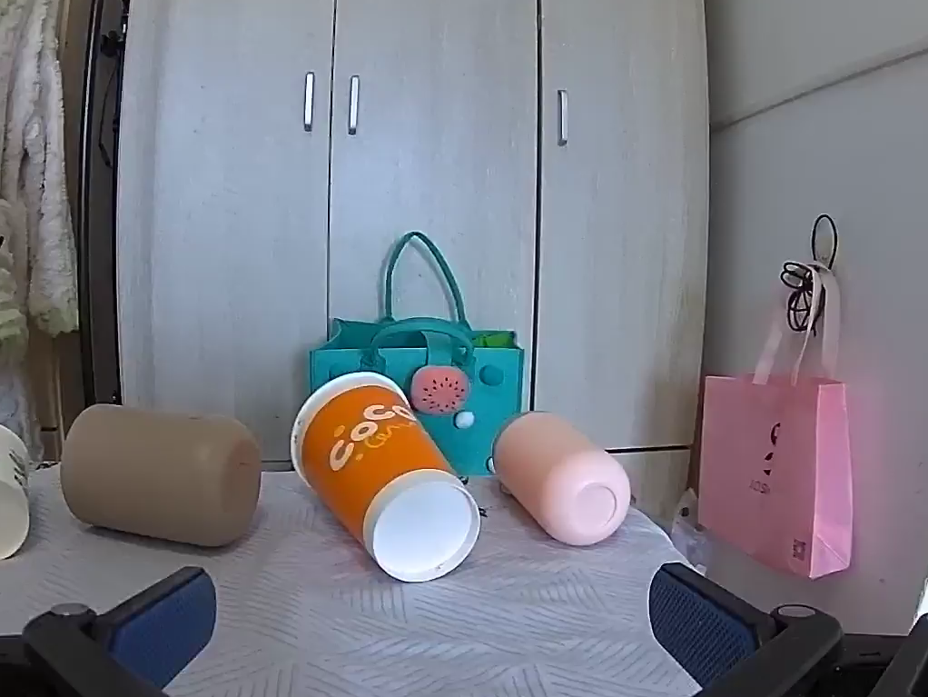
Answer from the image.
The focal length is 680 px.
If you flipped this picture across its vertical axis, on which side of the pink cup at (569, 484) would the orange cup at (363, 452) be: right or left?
right
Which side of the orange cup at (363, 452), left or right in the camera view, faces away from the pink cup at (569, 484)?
left
